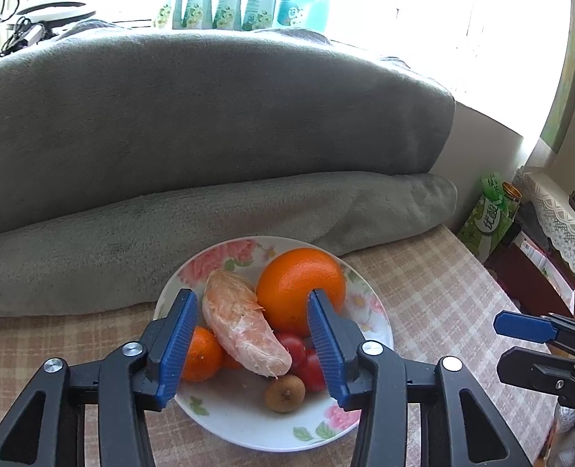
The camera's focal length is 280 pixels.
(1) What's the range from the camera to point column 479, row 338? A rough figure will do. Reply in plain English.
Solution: 254 millimeters or so.
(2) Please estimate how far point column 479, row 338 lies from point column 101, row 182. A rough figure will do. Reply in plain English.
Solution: Roughly 408 millimeters in a straight line.
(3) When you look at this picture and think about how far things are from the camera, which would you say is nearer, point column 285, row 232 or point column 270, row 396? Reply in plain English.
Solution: Closer: point column 270, row 396
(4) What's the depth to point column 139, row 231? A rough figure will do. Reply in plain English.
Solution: Maybe 185 millimeters.
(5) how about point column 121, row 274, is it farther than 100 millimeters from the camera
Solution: yes
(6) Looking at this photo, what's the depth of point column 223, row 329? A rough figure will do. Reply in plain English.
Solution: Roughly 147 millimeters.
